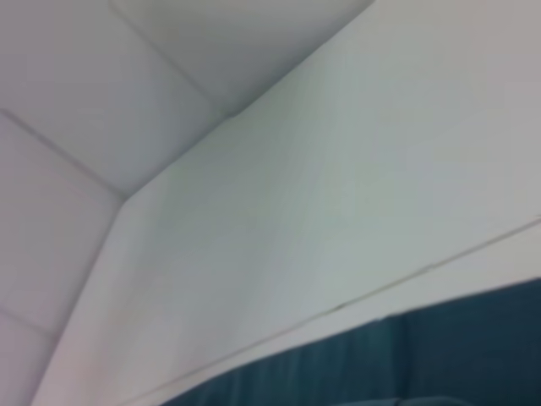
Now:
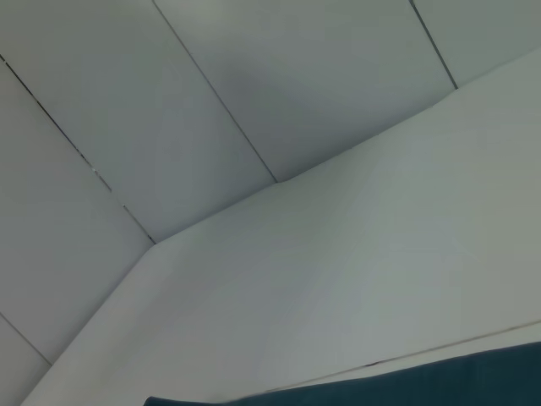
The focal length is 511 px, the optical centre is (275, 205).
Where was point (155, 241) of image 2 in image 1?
[125, 196]
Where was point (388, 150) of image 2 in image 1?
[329, 68]
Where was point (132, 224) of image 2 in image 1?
[98, 185]
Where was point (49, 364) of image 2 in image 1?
[57, 338]
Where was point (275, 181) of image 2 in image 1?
[227, 115]
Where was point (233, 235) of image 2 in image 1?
[198, 182]
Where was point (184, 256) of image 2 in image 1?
[157, 210]
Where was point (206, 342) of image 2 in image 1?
[194, 300]
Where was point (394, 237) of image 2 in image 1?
[345, 170]
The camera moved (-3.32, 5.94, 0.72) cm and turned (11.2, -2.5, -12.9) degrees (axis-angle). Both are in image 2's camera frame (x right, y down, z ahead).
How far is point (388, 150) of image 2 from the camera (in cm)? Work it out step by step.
Same point in image 1: (329, 68)
Lens distortion: small
Without the rotation = (329, 68) rotated by (-11.2, 2.5, 12.9) degrees = (367, 187)
Shift in y = 187 - 150 = 37 px
Pixels from centre = 187 - 205 = -18 px
Depth = (focal length × move down - pixels from centre × move ahead) / shift = (511 × 5.94 - (-18) × 0.72) / 37 = (3035.34 - (-12.96)) / 37 = 3048.3 / 37 = 82.4 cm
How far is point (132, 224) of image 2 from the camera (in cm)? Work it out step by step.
Same point in image 1: (98, 185)
Lens distortion: small
Without the rotation = (98, 185) rotated by (-11.2, 2.5, 12.9) degrees = (119, 248)
Shift in y = 248 - 224 = 24 px
Pixels from centre = 248 - 205 = 43 px
Depth = (focal length × move down - pixels from centre × move ahead) / shift = (511 × 5.94 - 43 × 0.72) / 24 = (3035.34 - 30.96) / 24 = 3004.38 / 24 = 125.2 cm
